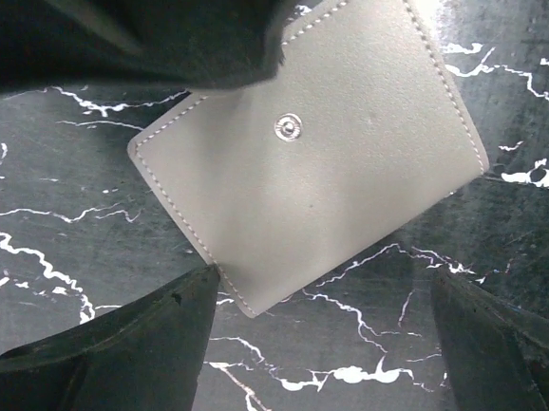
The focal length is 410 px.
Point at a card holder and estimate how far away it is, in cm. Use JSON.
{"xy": [294, 164], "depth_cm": 13.8}
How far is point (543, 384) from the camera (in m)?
0.073
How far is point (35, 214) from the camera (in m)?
0.154
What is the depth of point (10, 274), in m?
0.159
